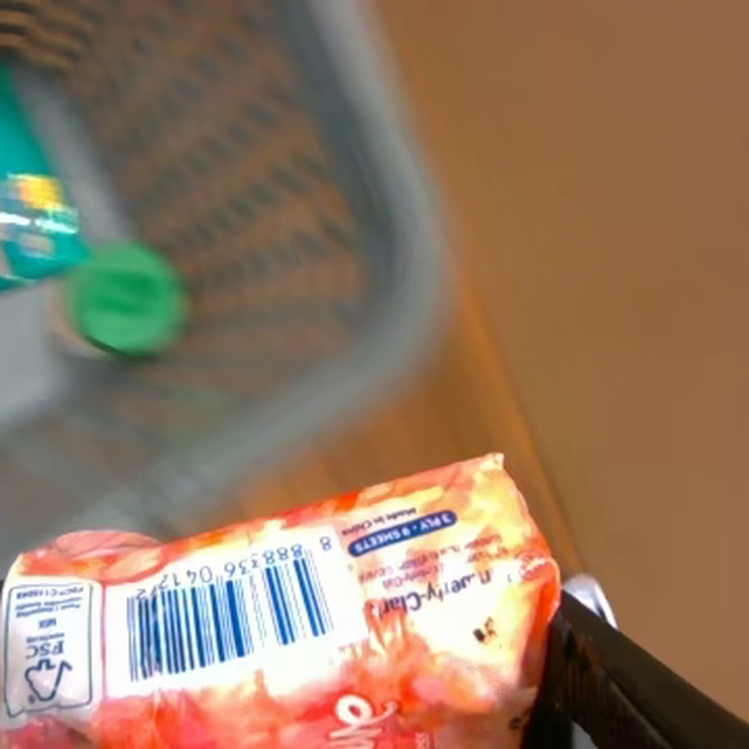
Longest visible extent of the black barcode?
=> 2.4 cm
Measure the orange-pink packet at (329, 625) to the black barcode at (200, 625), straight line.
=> 1.6 cm
